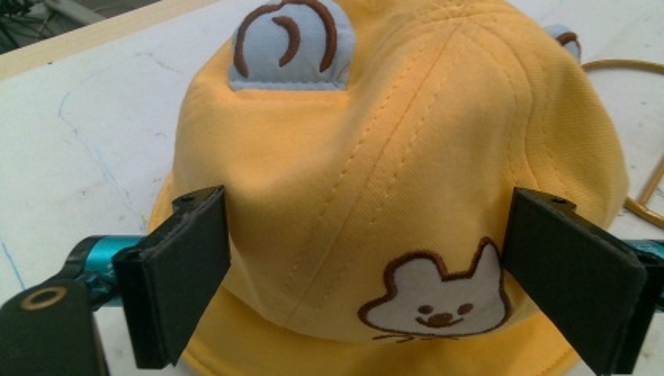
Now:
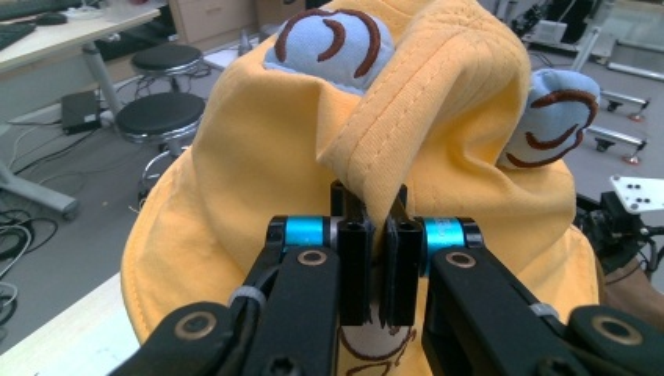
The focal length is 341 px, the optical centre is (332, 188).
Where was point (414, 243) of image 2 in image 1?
on the gripper
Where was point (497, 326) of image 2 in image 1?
on the gripper
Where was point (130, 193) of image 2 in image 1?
hidden
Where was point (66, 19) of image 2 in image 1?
out of view
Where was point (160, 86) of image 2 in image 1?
out of view
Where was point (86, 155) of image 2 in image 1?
out of view
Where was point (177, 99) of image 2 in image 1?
out of view
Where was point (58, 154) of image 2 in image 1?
out of view
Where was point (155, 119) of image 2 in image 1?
out of view
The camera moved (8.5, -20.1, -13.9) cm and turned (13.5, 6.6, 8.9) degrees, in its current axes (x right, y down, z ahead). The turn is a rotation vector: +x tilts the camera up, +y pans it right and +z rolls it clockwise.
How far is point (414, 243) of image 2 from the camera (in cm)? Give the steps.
In image 1: it moves with the camera, so can't triangulate
Depth ≈ 8.1 cm
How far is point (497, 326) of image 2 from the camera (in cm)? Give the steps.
In image 1: it moves with the camera, so can't triangulate
Depth ≈ 5.4 cm
